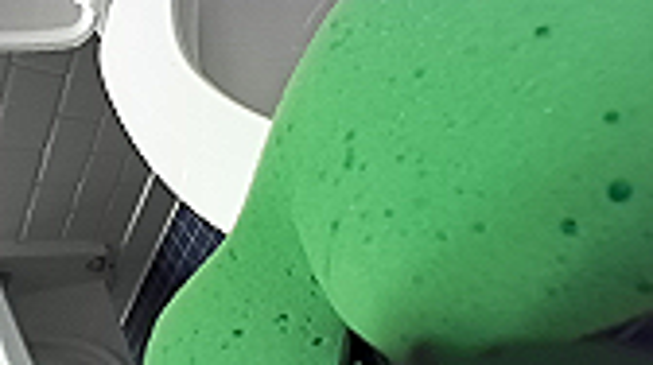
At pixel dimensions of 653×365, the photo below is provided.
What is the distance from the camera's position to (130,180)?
0.830 meters

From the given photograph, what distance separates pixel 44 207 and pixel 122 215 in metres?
0.175

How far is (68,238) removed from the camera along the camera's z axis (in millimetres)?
806

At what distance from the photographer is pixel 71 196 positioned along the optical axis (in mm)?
750

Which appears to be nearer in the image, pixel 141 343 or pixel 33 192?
pixel 33 192

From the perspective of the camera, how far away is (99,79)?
65.0 cm

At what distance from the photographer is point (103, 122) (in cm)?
70.3

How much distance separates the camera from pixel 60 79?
1.997 feet

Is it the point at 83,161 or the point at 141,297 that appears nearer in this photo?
the point at 83,161

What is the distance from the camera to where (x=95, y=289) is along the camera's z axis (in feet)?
2.920

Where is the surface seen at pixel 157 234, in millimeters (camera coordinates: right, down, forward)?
(-469, 145, 995)

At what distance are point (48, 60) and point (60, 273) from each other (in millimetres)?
510

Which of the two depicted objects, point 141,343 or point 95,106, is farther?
point 141,343

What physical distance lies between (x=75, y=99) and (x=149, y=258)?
547 mm

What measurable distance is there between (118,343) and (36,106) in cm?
59.3

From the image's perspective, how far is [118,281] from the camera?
100.1 cm

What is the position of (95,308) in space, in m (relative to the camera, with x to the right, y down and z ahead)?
(-0.567, 0.315, 0.862)

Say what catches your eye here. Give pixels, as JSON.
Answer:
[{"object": "sponge", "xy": [468, 176]}]
